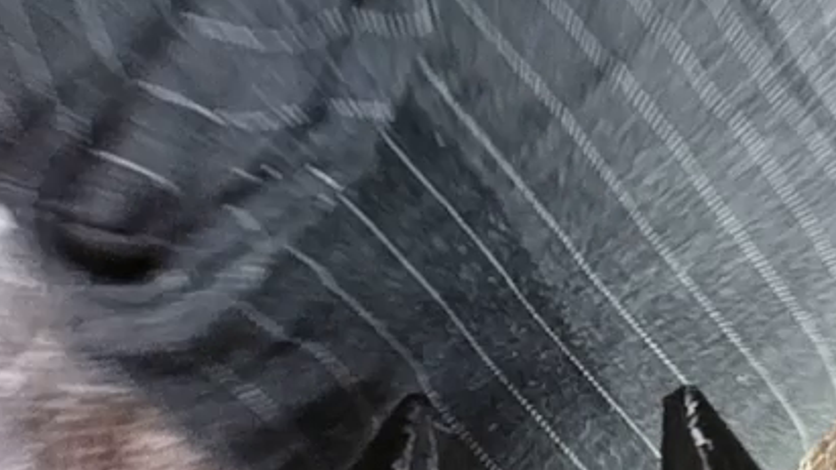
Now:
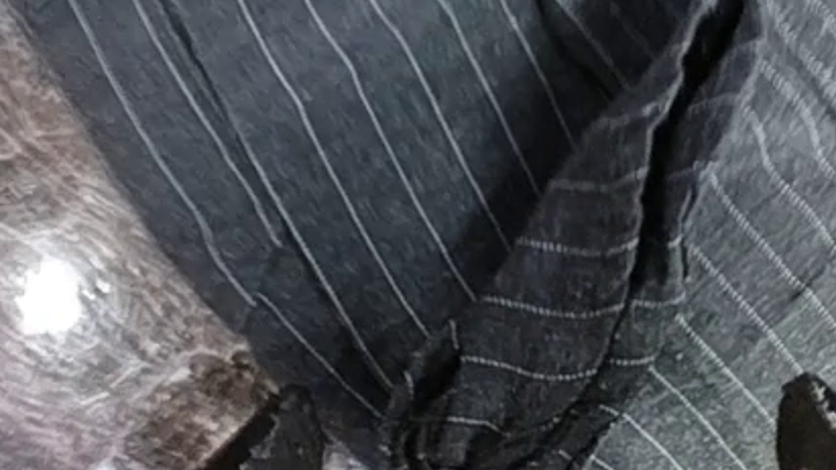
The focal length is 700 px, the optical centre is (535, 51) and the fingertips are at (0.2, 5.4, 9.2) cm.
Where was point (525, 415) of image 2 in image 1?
[200, 168]
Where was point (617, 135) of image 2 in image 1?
out of view
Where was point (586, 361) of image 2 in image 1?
[292, 95]
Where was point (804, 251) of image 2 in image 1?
[613, 22]
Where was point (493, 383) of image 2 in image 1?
[160, 121]
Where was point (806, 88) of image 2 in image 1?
out of view
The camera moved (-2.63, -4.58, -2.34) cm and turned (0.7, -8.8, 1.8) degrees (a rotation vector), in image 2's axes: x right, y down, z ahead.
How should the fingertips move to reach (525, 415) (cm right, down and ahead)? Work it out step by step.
Match in image 1: (200, 168)
Lens distortion: too large to triangulate
Estimated depth ≈ 11.0 cm
Right of the camera ≈ -0.2 cm
Down from the camera ≈ 6.3 cm
Offset = (right, down, depth) - fingertips = (-0.2, 6.3, 11.0) - (0.2, 5.4, 9.2) = (-0.4, 0.9, 1.8) cm
Between the fingers? maybe
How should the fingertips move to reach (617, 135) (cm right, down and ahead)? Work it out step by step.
Match in image 1: out of view, so can't triangulate
Estimated depth ≈ 12.3 cm
Right of the camera = (x - centre x) × depth / focal length = (617 - 535) × 12.3 / 700 = 1.4 cm
Down from the camera = (y - centre y) × depth / focal length = (135 - 51) × 12.3 / 700 = 1.5 cm
Offset = (right, down, depth) - fingertips = (1.4, 1.5, 12.3) - (0.2, 5.4, 9.2) = (1.2, -3.9, 3.1) cm
Between the fingers? no
